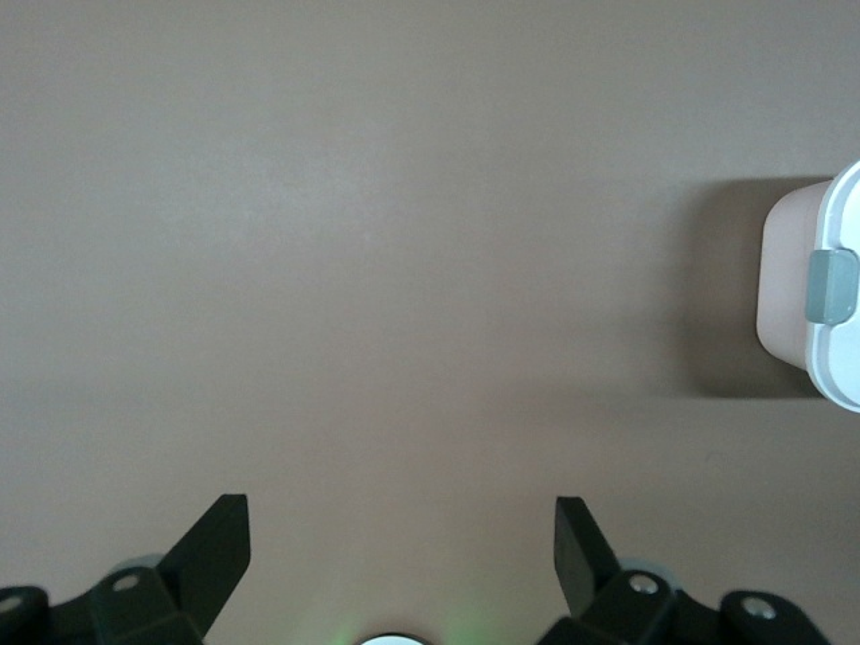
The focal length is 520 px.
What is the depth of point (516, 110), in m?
0.588
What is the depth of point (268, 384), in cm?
64.6
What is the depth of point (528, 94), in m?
0.585
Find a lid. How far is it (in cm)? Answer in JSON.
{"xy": [835, 262], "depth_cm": 44.2}
